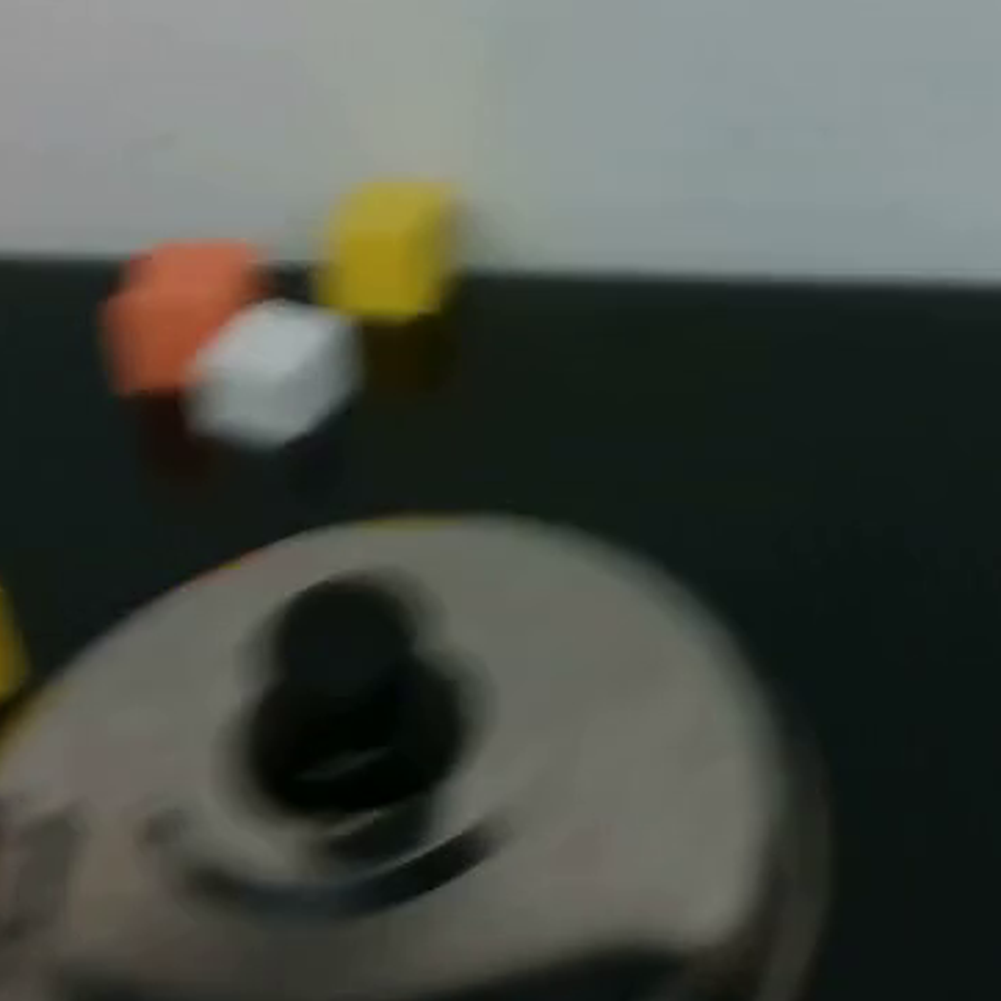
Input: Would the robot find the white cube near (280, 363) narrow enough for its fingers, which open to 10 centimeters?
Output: Yes.
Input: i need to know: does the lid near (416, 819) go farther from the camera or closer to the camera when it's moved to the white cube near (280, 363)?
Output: Farther.
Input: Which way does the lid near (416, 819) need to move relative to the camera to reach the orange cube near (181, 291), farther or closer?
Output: Farther.
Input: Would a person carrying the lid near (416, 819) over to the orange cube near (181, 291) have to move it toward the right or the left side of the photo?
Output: Left.
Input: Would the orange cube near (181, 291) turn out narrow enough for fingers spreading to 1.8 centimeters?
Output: No.
